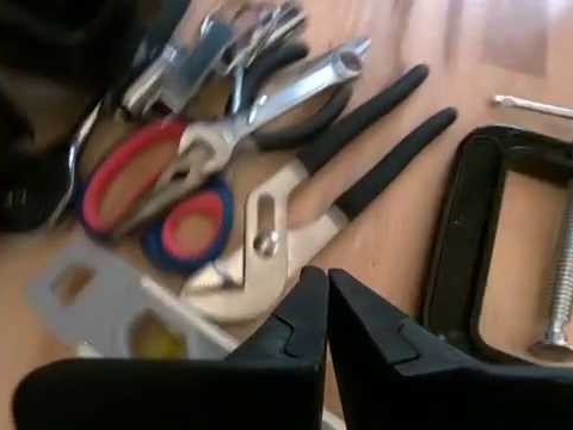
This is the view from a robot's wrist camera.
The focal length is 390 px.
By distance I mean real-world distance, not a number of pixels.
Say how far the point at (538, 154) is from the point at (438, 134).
5.3 cm

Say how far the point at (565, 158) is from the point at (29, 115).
28.5 cm

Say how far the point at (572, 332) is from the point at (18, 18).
29.7 cm

